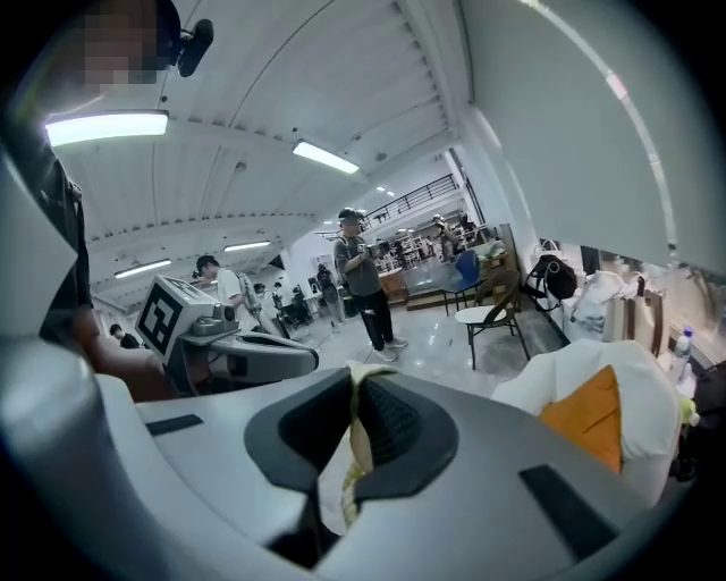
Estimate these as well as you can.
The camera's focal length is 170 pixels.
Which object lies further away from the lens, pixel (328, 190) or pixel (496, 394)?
pixel (328, 190)
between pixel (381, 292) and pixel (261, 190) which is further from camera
pixel (261, 190)
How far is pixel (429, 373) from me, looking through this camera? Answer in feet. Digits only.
4.6
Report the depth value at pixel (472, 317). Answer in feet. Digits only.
4.0
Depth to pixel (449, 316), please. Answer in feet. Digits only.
7.5
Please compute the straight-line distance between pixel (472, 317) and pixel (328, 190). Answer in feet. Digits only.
11.8
